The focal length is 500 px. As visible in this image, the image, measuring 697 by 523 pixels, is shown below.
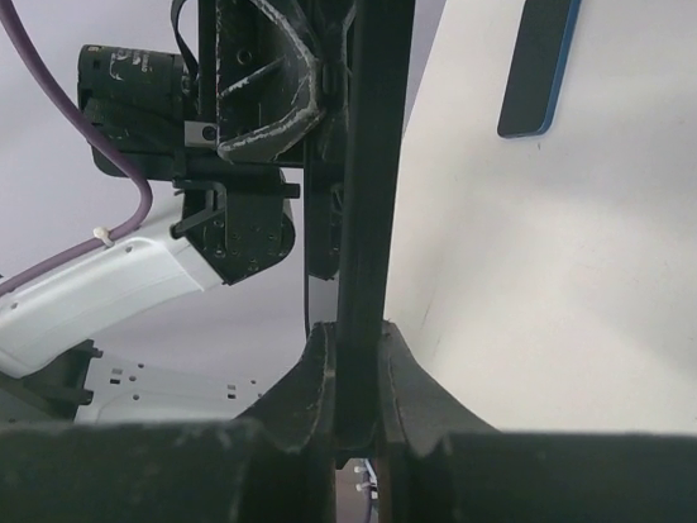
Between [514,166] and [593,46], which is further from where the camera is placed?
[514,166]

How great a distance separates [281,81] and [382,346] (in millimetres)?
116

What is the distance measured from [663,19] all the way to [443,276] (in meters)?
0.31

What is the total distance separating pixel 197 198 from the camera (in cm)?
32.1

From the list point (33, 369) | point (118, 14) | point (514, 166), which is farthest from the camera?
point (118, 14)

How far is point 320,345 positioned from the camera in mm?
120

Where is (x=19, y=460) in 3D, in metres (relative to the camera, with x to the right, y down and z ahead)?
(-0.022, 0.013, 0.033)

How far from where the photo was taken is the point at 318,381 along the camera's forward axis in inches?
3.79

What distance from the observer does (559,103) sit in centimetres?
43.4

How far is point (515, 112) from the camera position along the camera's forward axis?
0.48m

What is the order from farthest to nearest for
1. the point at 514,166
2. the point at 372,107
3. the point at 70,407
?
the point at 514,166
the point at 70,407
the point at 372,107

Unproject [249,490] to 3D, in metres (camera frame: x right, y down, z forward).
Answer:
(-0.007, 0.017, 0.037)

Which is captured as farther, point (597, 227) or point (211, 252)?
point (597, 227)

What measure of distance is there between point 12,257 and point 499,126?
25.80 inches

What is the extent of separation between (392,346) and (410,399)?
3.2 cm

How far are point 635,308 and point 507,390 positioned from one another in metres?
0.14

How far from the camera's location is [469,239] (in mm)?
524

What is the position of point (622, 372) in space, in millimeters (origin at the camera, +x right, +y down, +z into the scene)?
(189, 77, 330)

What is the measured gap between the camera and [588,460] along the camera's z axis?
0.03 metres

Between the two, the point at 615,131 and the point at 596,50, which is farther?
the point at 596,50

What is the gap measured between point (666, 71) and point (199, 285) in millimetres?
358

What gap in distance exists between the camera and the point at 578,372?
364 millimetres

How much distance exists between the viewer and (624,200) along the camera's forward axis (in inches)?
13.97
